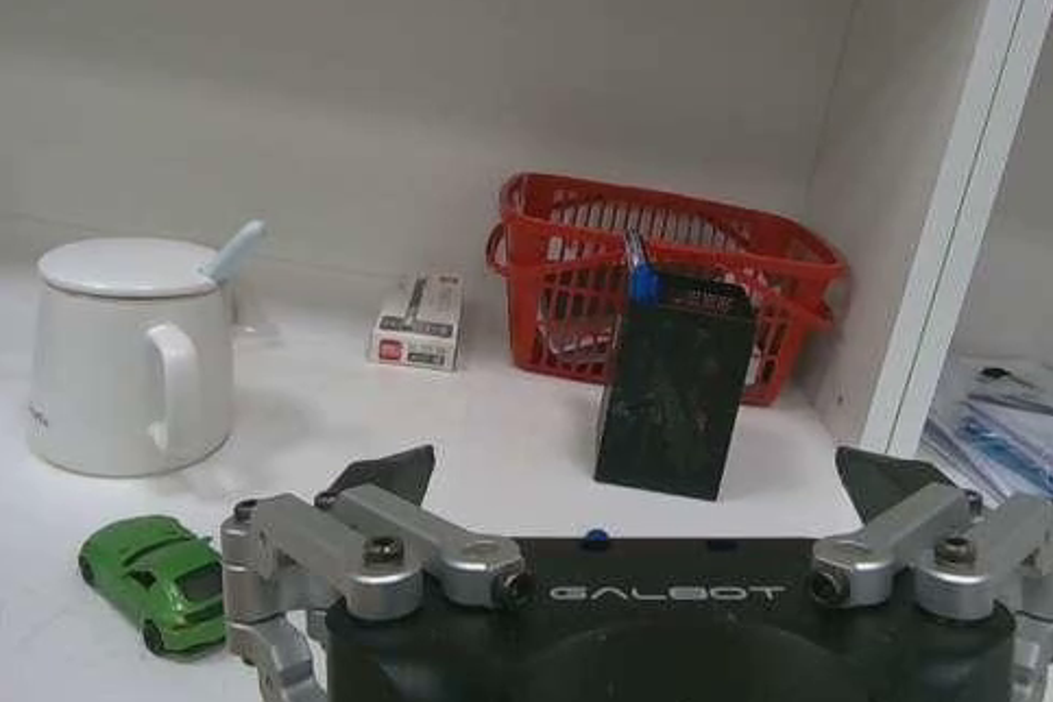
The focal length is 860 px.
length estimate for the black box = 4.9 inches
the black box width estimate = 2.7 inches
depth to the white table = 18.8 inches
measured distance the white table to the black box = 5.0 inches
the black box range from camera = 17.7 inches
